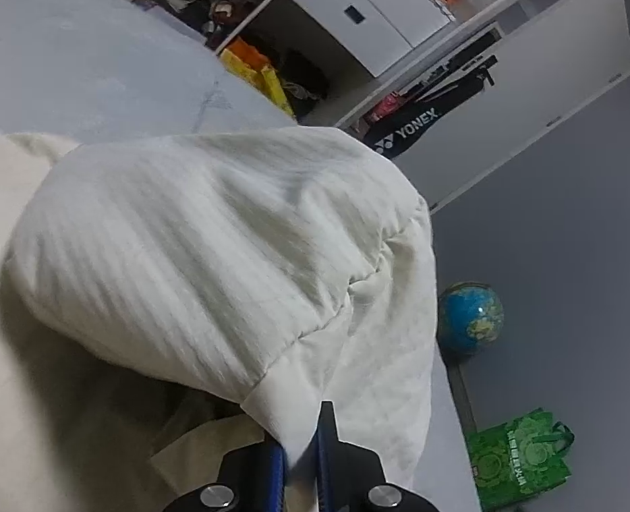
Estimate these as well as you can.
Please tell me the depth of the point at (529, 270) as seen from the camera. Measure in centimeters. Close to 189.1 centimeters.
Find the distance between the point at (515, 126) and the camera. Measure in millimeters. Looks like 2153 millimeters.
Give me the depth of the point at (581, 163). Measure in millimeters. Close to 1949 millimeters.
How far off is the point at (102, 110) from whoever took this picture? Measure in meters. Maybe 0.480 meters.
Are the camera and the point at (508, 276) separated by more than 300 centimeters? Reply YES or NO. NO.
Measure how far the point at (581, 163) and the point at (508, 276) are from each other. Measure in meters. ~0.810 meters
